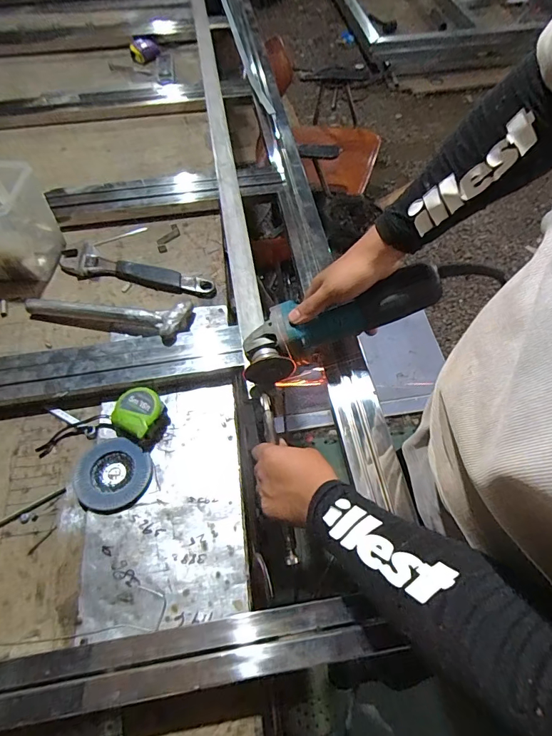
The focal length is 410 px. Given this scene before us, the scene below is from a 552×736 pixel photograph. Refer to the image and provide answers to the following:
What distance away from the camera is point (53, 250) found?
2.320 feet

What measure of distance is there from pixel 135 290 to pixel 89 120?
0.498 metres

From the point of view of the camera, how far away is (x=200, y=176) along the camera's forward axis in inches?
32.47

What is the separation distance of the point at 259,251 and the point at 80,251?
3.314 ft

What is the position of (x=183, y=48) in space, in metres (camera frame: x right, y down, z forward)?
(-0.253, -0.873, 1.119)

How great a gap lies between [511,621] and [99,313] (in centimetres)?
62.1

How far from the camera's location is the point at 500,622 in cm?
24.2

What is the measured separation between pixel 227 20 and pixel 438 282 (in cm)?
128.7

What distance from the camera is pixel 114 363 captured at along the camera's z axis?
593 millimetres

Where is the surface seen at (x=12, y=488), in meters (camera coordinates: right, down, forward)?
(-0.340, 0.156, 0.527)

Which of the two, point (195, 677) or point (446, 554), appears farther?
point (195, 677)

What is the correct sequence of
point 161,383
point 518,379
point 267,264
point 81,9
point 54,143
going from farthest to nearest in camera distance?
point 267,264 > point 81,9 > point 54,143 > point 161,383 > point 518,379

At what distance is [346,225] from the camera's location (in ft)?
6.233

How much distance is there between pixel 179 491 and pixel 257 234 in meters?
1.512

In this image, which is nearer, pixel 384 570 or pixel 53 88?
pixel 384 570

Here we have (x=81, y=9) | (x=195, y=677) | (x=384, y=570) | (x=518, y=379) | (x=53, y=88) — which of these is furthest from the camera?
(x=81, y=9)

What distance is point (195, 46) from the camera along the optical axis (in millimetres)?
1136

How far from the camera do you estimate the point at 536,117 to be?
0.366 meters

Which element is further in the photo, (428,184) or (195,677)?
(428,184)

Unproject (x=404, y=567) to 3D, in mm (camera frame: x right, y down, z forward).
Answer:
(96, 150, 307)

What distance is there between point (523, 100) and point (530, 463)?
1.131 ft

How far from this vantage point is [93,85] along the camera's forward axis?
1026 millimetres

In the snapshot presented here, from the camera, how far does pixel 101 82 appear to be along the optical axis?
1029mm
